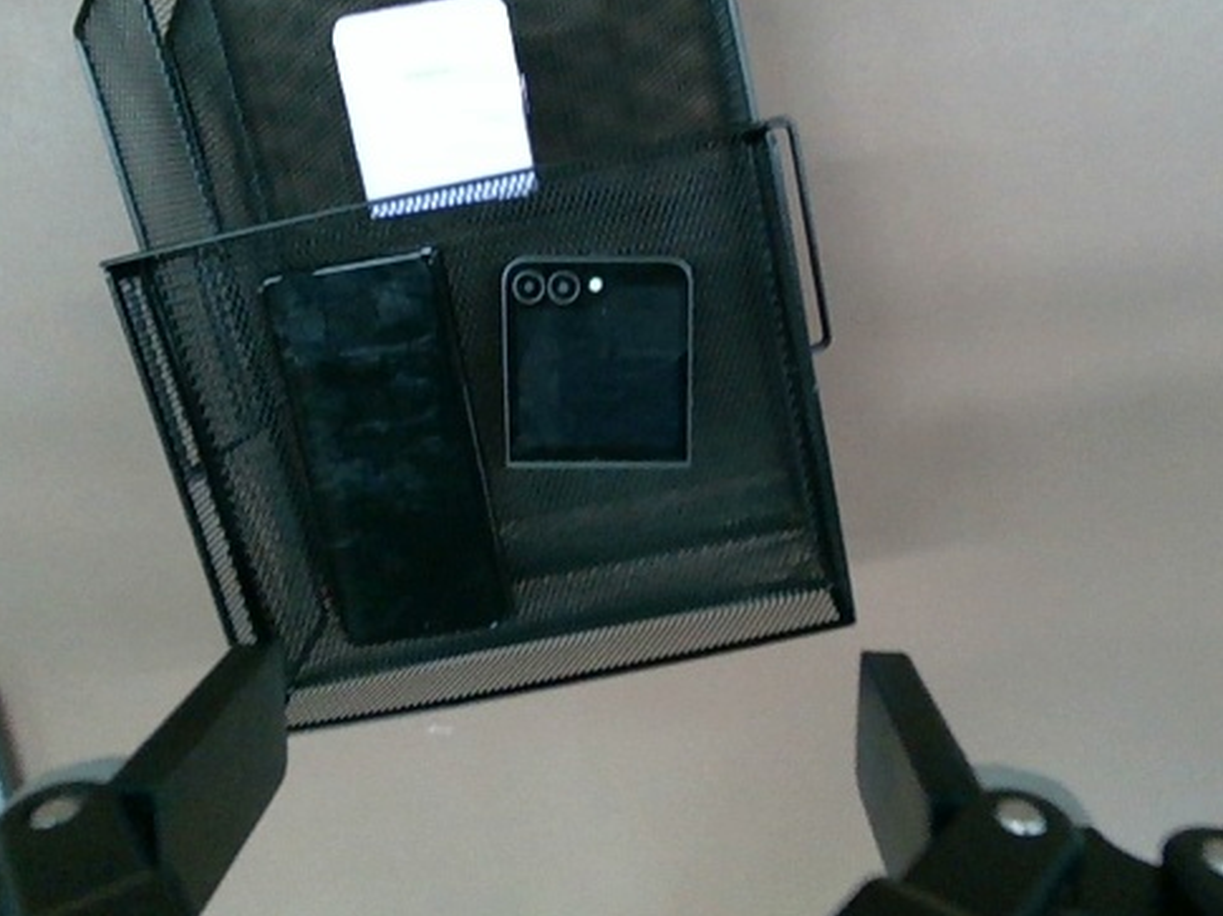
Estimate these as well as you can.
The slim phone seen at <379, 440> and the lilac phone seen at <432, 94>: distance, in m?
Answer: about 0.143 m
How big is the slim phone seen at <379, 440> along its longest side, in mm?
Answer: about 154 mm
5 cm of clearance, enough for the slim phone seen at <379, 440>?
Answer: no
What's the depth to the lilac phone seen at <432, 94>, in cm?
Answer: about 40.4 cm
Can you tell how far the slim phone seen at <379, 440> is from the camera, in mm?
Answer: about 380 mm
